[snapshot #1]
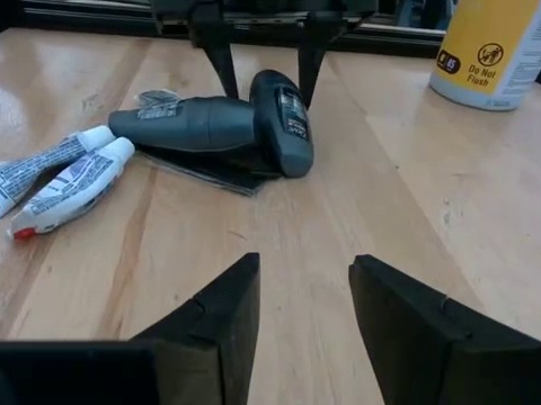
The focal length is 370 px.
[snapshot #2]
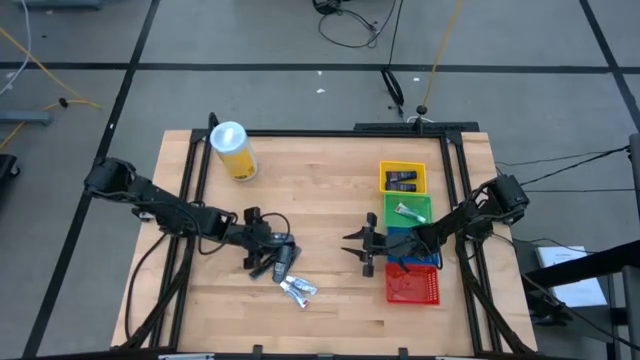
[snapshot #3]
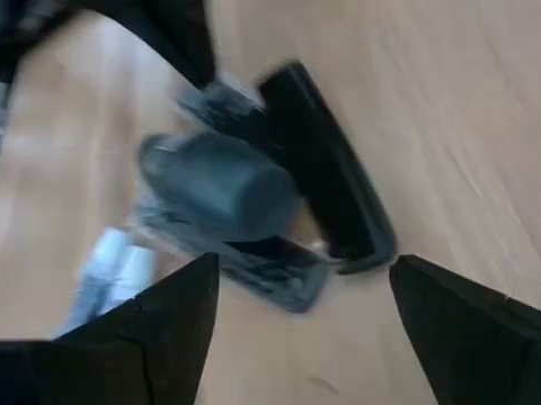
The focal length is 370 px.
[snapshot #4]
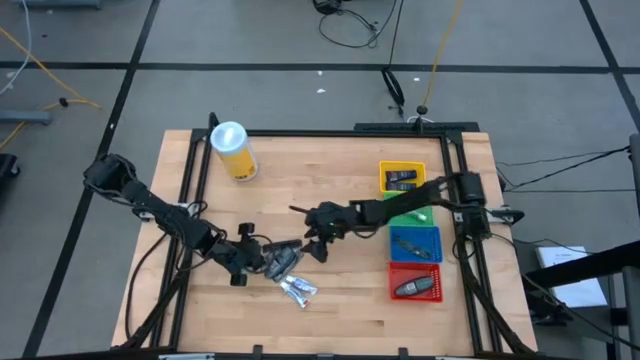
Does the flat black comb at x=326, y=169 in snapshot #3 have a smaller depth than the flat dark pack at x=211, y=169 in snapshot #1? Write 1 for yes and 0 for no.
1
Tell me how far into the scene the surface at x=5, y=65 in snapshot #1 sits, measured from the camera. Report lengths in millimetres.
380 mm
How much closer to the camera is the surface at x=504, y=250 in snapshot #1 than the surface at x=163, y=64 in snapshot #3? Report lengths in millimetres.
44 mm
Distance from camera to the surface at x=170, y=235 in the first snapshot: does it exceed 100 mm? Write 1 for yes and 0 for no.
1
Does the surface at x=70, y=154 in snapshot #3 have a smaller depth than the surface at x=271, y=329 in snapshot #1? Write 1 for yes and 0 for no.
0
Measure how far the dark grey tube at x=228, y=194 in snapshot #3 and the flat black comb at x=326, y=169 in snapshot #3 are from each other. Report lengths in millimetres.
49 mm
